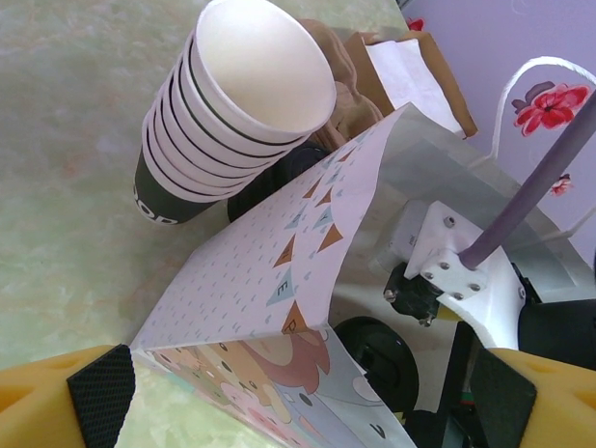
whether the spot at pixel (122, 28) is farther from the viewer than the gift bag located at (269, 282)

Yes

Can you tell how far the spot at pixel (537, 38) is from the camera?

66.2 centimeters

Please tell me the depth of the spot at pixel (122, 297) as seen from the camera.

32.7 centimeters

